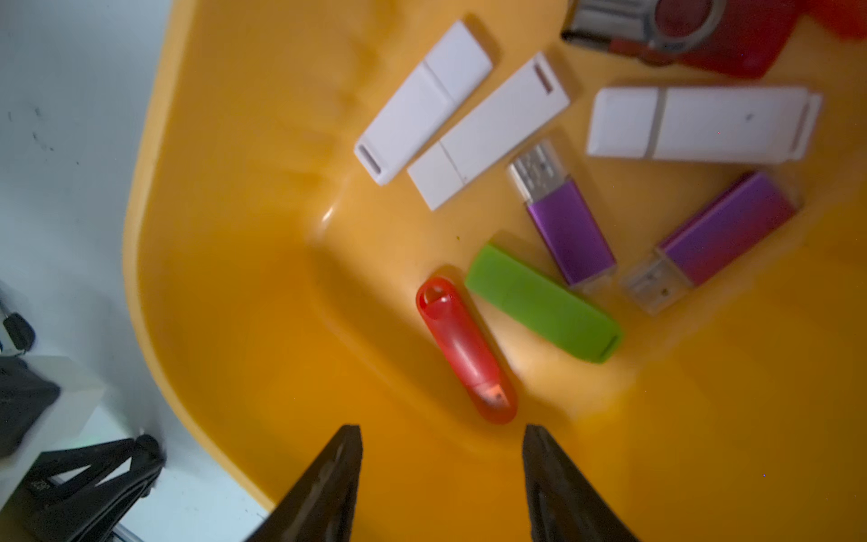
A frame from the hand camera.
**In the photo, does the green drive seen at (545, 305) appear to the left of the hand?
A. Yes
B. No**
B

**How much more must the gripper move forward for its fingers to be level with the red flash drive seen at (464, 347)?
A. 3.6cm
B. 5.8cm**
A

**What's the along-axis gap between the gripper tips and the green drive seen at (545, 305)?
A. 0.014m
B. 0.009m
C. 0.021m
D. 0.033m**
D

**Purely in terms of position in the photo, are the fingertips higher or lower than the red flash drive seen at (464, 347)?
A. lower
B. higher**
A

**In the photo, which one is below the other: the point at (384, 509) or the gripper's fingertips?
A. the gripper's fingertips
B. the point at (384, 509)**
B

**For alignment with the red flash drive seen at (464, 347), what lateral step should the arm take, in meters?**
right by 0.012m

